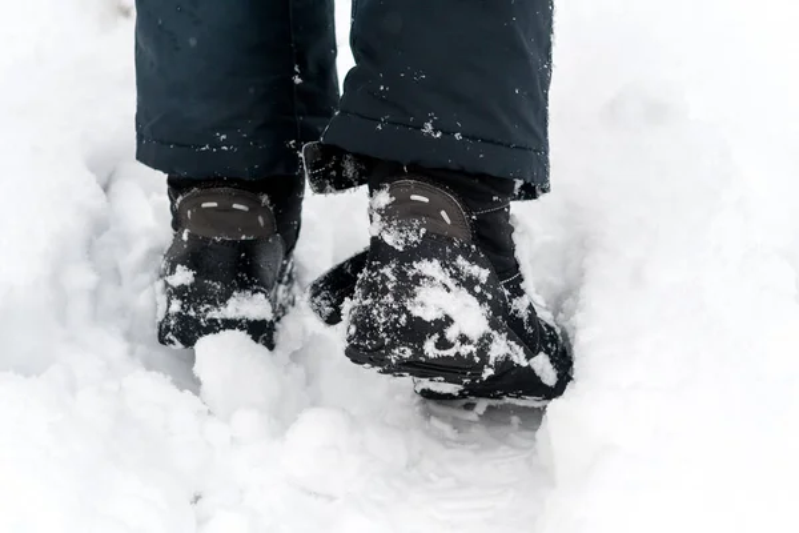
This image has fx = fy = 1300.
What depth does the camera see the black winter boot at pixel <444, 291> at? The camera is 90.9 centimetres from the black winter boot at pixel <444, 291>.
